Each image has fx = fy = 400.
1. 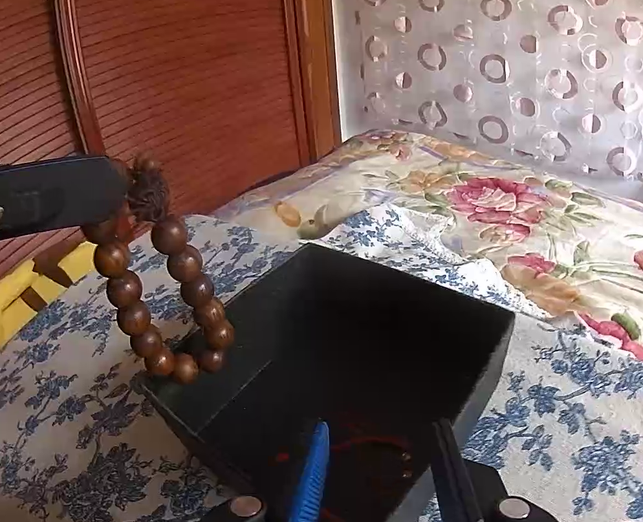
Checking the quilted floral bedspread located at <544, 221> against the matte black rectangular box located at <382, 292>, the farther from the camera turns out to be the quilted floral bedspread.
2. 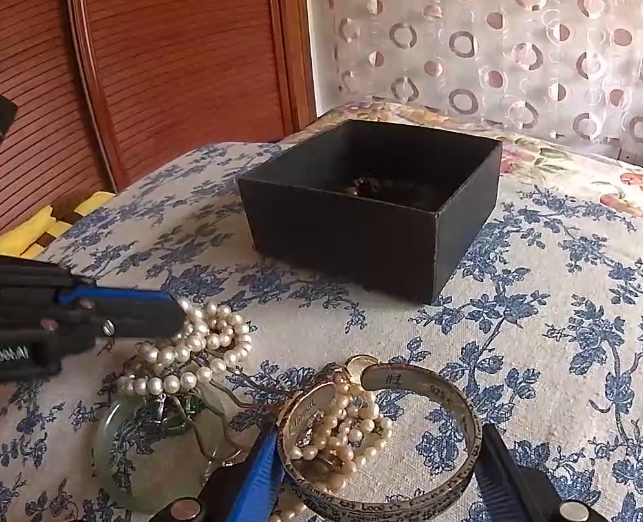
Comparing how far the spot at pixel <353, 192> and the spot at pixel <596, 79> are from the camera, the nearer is the spot at pixel <353, 192>.
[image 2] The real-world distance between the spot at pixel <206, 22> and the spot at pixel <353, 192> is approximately 102.5 cm.
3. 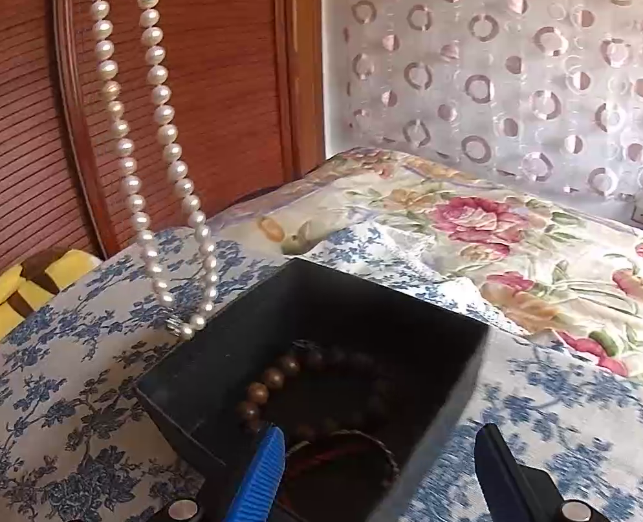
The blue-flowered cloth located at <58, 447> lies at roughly 20.3 cm from the camera.
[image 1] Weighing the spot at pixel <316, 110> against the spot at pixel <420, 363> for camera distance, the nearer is the spot at pixel <420, 363>.
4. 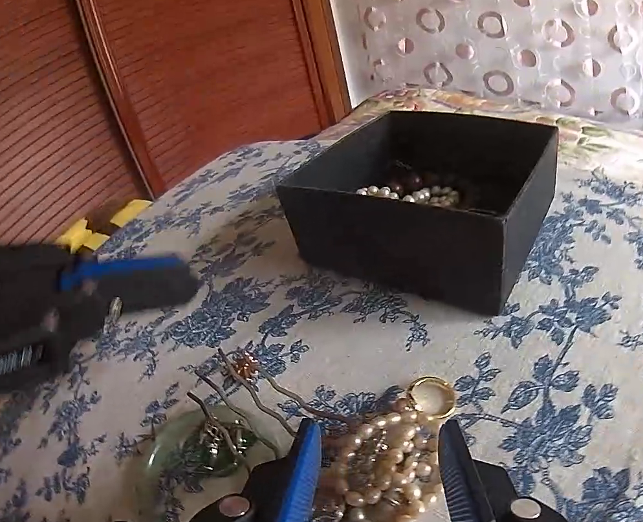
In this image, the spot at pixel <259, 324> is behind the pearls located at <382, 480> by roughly 10.2 cm.
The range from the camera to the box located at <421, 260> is 18.7 cm.
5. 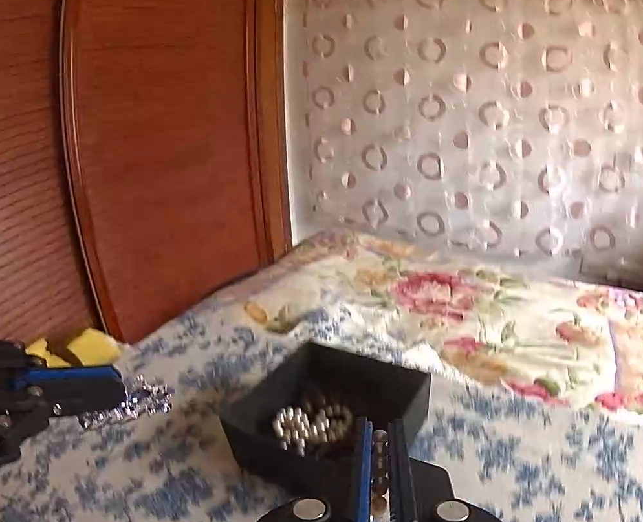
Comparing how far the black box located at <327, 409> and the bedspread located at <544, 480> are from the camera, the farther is the black box.
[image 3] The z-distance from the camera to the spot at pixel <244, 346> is 22.8 cm.
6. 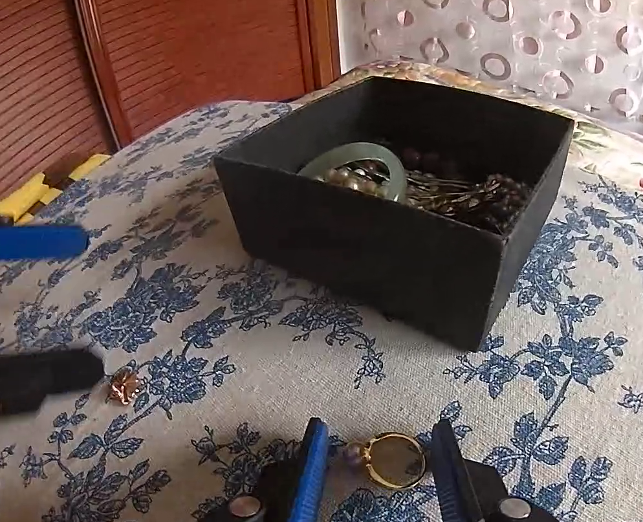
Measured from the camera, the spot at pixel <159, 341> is 17.2 cm away.
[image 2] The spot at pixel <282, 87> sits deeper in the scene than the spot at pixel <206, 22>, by 36.8 cm.
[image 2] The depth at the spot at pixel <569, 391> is 14.9 cm.
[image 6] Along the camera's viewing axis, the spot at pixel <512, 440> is 11.3 cm out.
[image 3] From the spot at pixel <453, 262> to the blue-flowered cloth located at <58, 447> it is 81.7 cm.
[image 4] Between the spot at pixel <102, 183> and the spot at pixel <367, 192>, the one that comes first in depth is the spot at pixel <367, 192>.
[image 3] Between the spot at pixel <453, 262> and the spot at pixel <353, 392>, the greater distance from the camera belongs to the spot at pixel <453, 262>.
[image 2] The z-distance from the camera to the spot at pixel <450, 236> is 19.8 cm.
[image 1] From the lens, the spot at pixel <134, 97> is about 82.4 cm away.
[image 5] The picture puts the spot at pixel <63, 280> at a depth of 86.3 cm.
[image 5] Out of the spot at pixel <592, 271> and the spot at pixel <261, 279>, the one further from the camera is the spot at pixel <592, 271>.
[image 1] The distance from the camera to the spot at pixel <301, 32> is 116.3 cm.
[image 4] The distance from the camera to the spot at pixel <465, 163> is 26.7 cm.
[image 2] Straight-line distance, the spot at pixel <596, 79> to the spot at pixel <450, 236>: 196.8 cm.
